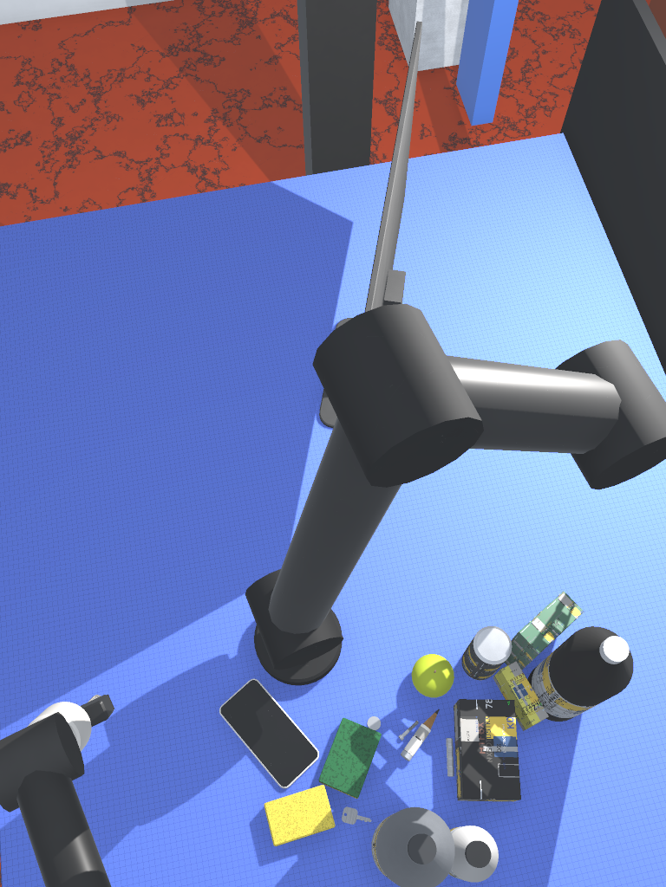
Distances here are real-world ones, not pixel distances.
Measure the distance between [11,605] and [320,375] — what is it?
87.5 cm

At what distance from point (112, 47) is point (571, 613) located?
265.7 cm

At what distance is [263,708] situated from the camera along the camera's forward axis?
1278 millimetres

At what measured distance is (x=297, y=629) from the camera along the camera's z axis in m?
1.102

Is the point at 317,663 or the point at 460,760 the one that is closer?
the point at 460,760

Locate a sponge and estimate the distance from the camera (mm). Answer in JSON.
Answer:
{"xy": [349, 758], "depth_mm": 1234}

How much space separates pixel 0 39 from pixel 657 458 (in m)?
2.986

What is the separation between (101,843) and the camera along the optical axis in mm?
1212

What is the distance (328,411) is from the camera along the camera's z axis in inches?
58.33

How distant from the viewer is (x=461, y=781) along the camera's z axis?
3.900 feet

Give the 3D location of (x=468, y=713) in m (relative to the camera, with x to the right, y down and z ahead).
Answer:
(0.190, 0.379, 1.217)

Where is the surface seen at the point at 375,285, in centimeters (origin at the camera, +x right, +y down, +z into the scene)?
(4.9, -18.5, 101.2)

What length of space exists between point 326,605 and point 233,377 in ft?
1.960

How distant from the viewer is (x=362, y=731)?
49.17 inches

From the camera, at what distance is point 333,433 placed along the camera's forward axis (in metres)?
0.753

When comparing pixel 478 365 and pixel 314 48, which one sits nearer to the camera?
pixel 478 365

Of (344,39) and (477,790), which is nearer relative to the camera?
(477,790)

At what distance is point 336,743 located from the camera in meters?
1.242
